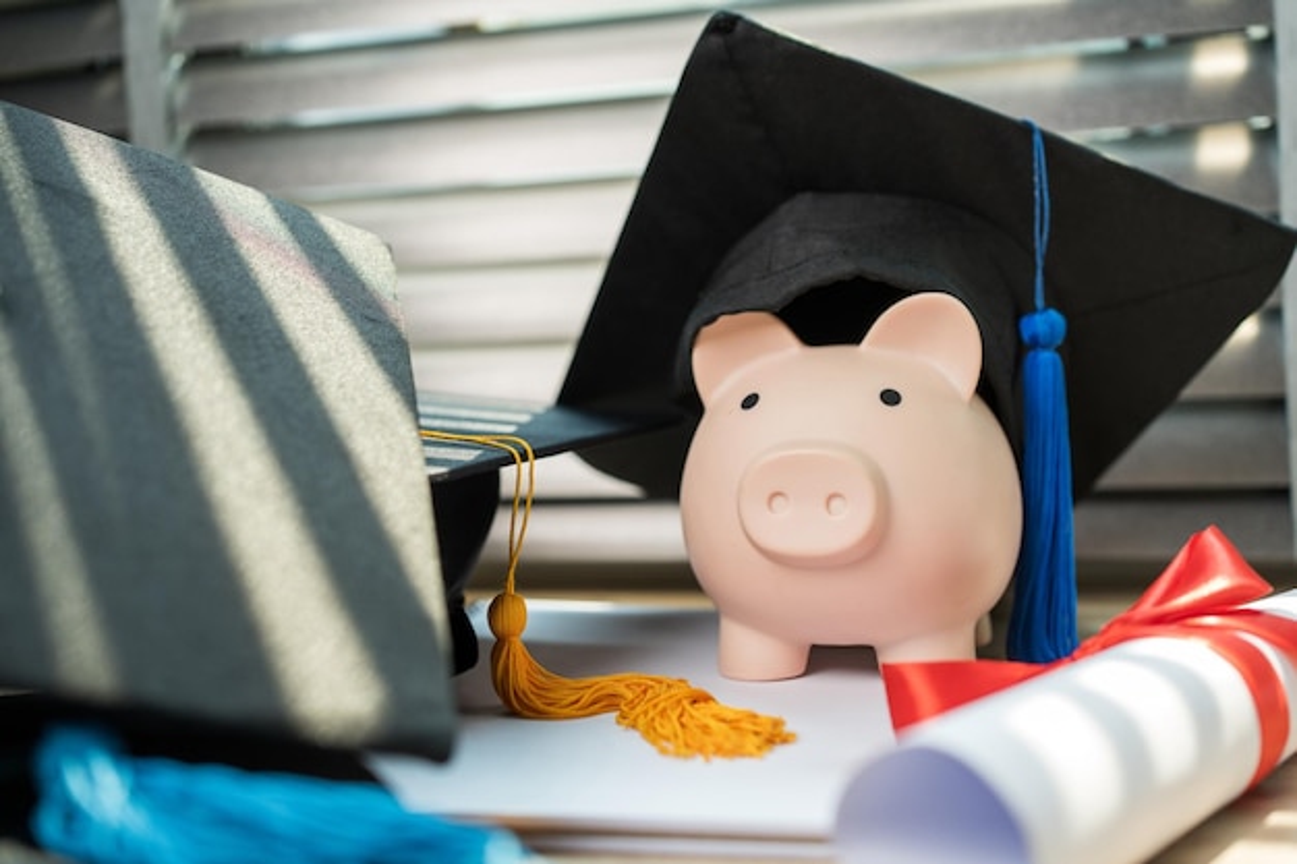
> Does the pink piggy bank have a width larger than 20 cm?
no
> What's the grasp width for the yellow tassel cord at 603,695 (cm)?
2.6
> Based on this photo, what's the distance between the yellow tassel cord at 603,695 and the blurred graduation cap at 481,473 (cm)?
10.8
